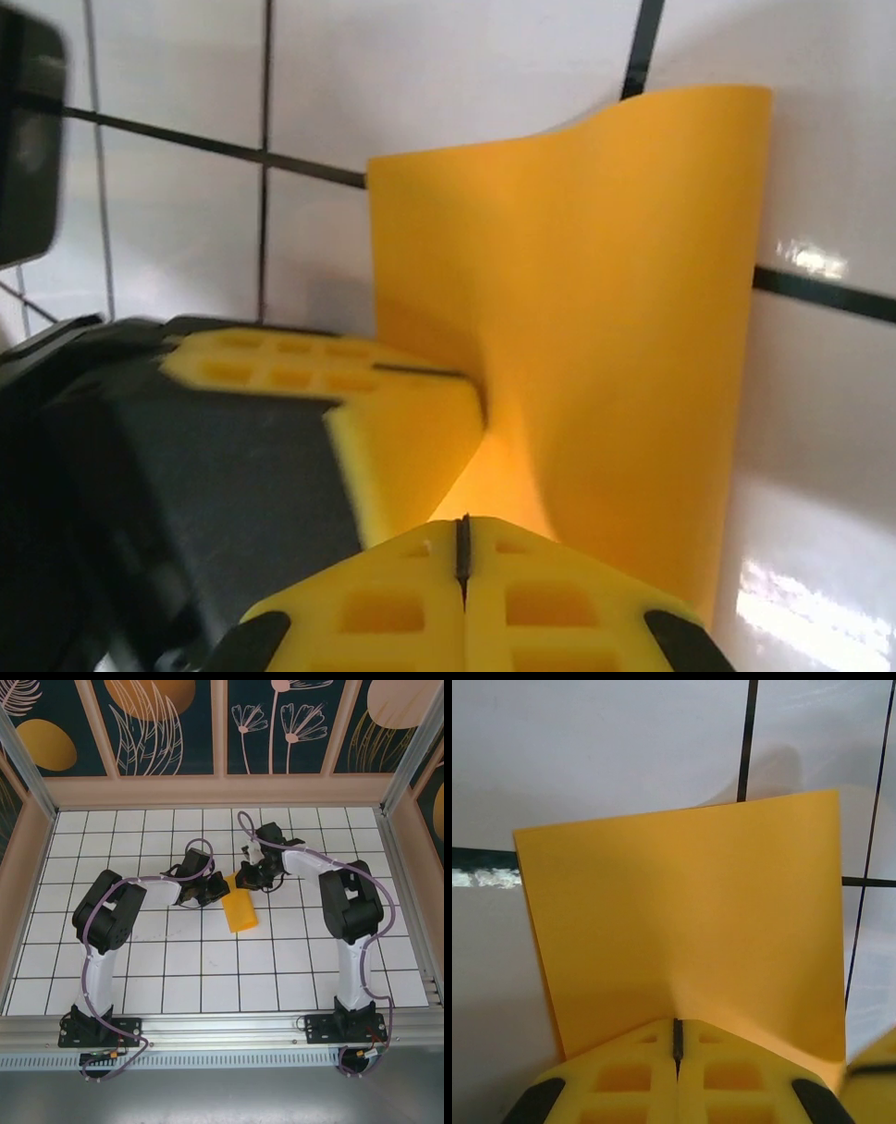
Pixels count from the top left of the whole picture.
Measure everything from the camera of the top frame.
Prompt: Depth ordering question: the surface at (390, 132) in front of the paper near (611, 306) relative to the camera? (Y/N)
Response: N

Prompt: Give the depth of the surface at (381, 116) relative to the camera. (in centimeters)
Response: 13.1cm

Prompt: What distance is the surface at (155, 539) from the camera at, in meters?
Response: 0.099m

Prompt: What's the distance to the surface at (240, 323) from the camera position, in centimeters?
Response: 13.7cm

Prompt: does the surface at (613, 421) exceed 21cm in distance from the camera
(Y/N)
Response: N

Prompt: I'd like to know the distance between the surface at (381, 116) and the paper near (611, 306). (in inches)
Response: 2.8in

